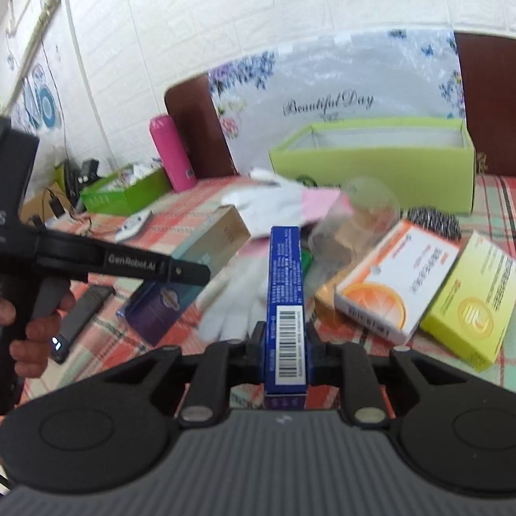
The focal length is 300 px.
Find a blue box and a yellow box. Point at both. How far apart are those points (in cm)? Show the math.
Blue box: pixel (285, 293), depth ~ 13.8 cm
Yellow box: pixel (472, 301), depth ~ 19.4 cm
Gap across the image ~ 14.8 cm
Depth gap = 19.4 - 13.8 = 5.6 cm
Straight-line distance = sqrt(gap across the image**2 + depth gap**2) = sqrt(14.8**2 + 5.6**2) = 15.8 cm
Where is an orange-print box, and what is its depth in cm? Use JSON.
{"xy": [397, 281], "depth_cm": 21.9}
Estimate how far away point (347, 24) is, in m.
0.38
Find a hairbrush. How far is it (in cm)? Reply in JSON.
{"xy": [435, 222], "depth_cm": 28.3}
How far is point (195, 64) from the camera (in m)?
0.55
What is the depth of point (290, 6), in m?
0.39
